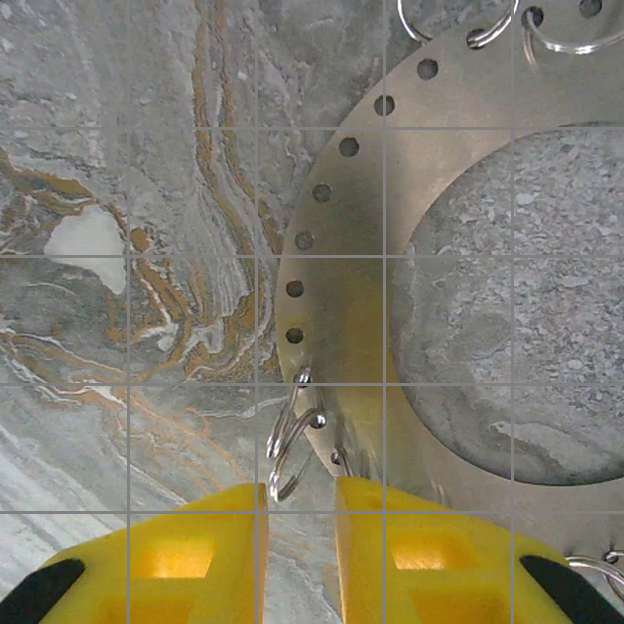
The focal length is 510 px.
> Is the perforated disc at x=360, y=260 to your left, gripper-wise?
no
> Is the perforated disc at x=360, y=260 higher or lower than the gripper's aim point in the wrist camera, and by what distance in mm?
up: 32 mm
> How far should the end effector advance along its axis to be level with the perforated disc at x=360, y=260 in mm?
43 mm
